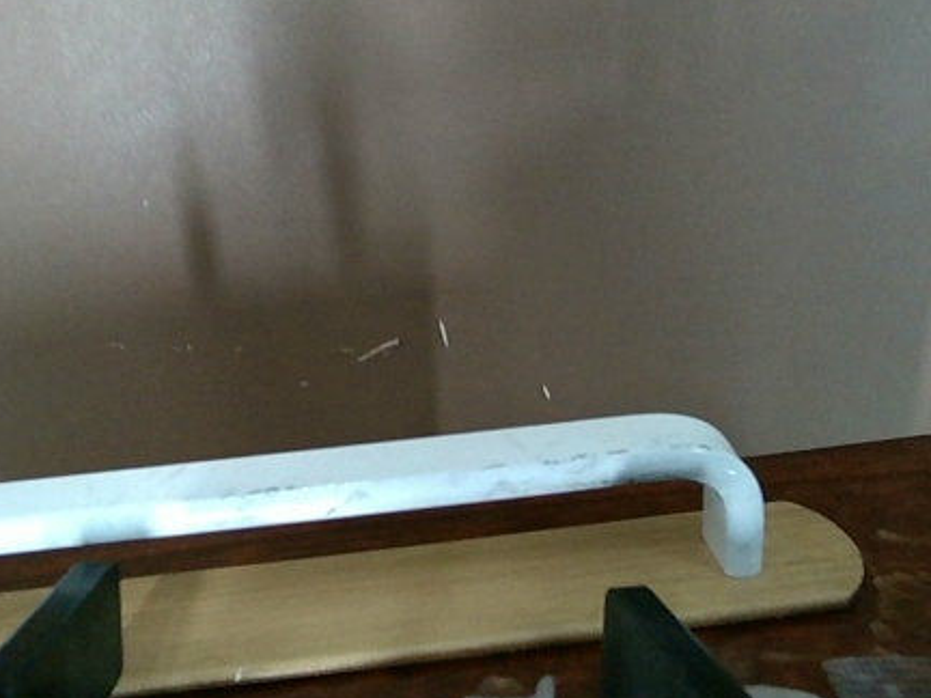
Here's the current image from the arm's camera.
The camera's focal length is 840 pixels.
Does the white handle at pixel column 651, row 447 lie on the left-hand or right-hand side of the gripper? Easy: right.
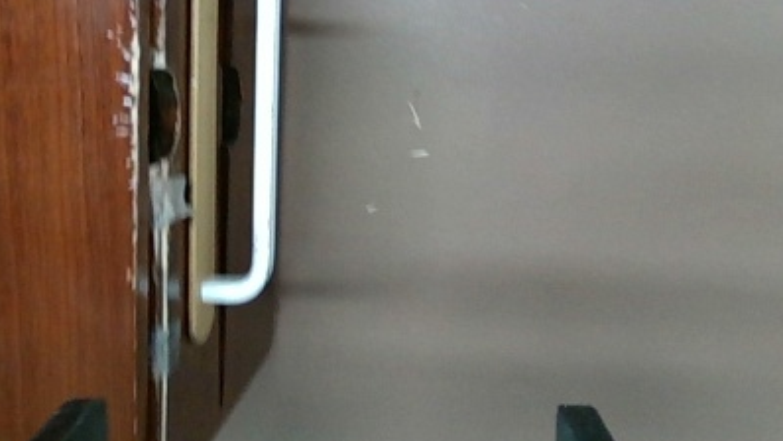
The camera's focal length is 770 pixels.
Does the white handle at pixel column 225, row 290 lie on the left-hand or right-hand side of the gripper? Easy: left.
